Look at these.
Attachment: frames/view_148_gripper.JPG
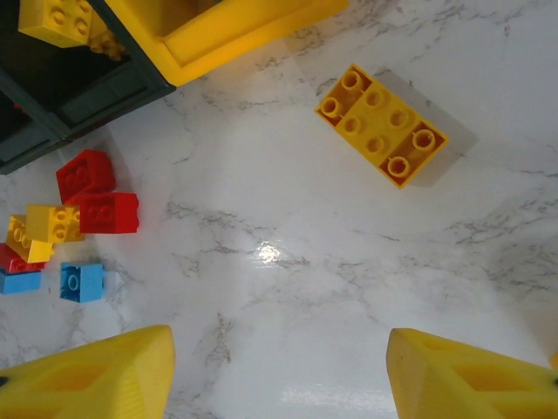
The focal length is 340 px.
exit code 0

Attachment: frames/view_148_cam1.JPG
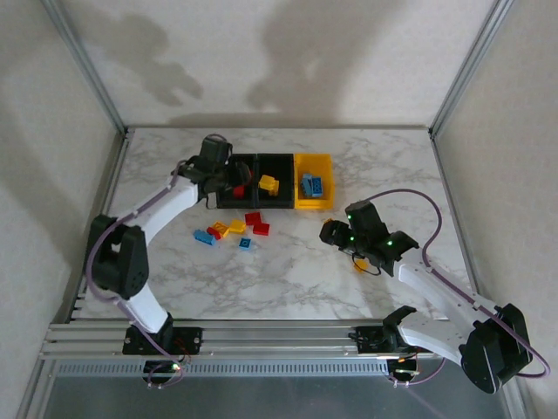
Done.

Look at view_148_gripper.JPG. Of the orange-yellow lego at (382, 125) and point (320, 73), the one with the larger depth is point (320, 73).
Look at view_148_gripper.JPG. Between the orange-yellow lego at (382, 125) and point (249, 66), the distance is 10.9 cm.
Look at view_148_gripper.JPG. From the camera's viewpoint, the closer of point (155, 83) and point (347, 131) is point (347, 131).
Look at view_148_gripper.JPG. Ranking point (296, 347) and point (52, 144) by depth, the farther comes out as point (52, 144).
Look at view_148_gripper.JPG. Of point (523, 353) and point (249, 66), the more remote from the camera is point (249, 66).
